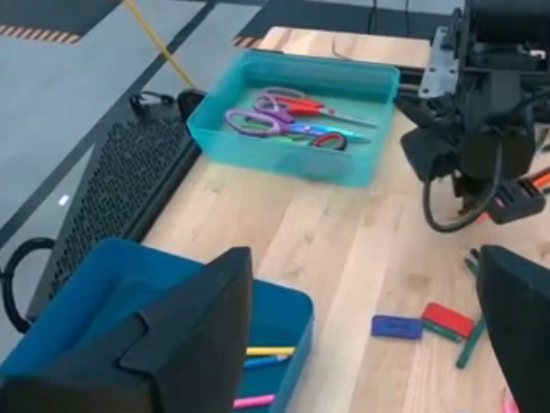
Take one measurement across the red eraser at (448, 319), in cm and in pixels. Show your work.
Real size ≈ 4.9 cm
Endpoints: (426, 309), (472, 330)
Apparent size = √((472 − 426)² + (330 − 309)²) = 51 px
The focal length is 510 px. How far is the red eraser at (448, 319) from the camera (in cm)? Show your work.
Distance from the camera = focal length × real size / apparent size = 510 × 4.9 / 51 = 49.0 cm
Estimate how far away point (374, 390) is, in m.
0.48
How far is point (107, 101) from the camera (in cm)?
238.6
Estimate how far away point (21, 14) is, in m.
3.07
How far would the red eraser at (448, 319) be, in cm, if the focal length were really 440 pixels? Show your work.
Distance from the camera = focal length × real size / apparent size = 440 × 4.9 / 51 = 42.3 cm
